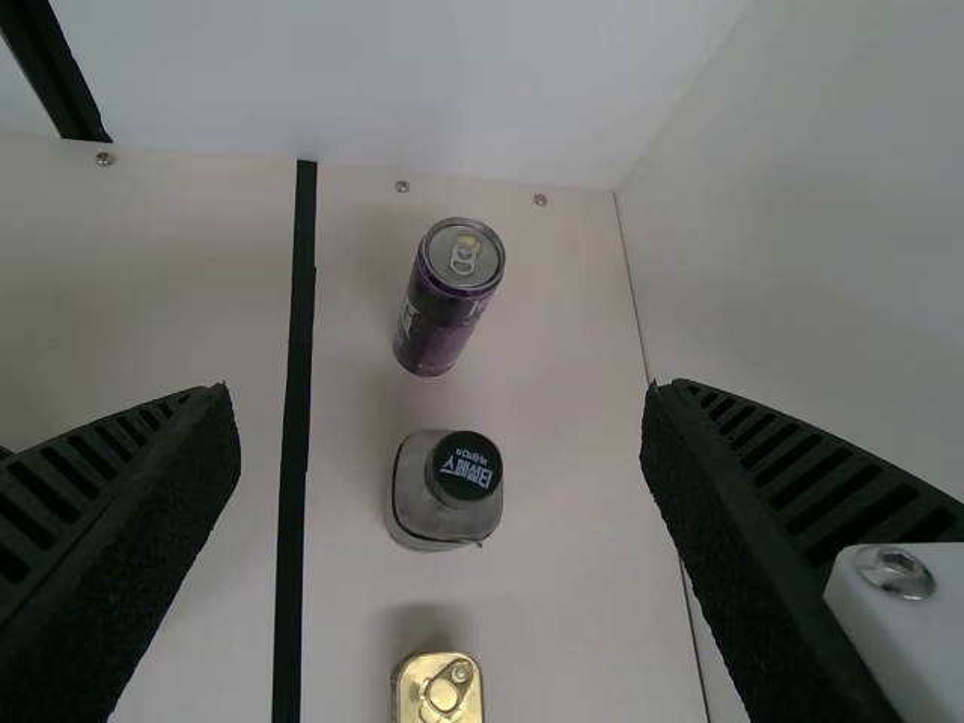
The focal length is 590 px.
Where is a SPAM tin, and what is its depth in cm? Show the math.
Position in the image: (439, 689)
Edges: (392, 687), (482, 687)
Apparent size = 482 - 392 = 90 px
Physical size ≈ 5.8 cm
Depth = focal length · physical size / apparent size = 590 · 5.8 / 90 = 38.0 cm
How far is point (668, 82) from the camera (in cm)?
49.9
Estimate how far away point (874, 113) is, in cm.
33.8
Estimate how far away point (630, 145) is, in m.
0.567
